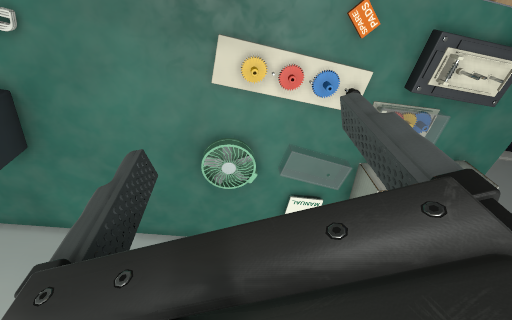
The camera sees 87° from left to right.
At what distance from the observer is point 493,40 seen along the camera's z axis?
441 mm

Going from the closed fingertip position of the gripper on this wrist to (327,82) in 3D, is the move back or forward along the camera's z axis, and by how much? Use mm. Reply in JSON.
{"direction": "forward", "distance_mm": 287}

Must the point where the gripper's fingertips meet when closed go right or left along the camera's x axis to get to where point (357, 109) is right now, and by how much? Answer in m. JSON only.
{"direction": "right", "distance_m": 0.055}

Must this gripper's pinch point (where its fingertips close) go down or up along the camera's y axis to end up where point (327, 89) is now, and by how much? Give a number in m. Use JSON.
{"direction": "up", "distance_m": 0.101}

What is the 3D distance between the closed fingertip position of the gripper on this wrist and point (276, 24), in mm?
320

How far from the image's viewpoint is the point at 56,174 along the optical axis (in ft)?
1.724

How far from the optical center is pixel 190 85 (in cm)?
44.7

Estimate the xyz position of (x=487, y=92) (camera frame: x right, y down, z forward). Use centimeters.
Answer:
(39.6, -11.5, 45.9)

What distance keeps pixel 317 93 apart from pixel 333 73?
0.131ft

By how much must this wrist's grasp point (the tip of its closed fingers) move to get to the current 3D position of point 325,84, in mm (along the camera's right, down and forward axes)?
(121, -111, 286)

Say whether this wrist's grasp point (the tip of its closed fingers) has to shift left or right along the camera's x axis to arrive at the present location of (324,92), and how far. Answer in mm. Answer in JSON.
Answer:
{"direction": "right", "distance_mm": 124}

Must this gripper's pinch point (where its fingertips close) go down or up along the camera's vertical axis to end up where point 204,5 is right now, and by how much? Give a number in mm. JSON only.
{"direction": "up", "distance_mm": 209}

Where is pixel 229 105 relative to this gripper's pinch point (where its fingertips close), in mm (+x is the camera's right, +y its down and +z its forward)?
(-39, -83, 319)

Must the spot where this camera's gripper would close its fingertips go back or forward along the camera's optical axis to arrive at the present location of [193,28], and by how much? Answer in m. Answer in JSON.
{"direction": "forward", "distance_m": 0.248}

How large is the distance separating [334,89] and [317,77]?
0.038m

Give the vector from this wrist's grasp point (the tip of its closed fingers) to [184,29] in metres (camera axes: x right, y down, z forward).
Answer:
(-0.099, -0.182, 0.248)

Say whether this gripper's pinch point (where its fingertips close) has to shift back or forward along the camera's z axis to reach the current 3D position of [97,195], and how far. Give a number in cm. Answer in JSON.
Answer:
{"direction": "back", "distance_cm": 3.1}

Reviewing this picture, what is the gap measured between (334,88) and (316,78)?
0.037 meters

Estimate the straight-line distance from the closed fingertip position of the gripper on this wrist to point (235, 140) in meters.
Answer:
0.353

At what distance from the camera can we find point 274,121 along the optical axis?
1.623 ft
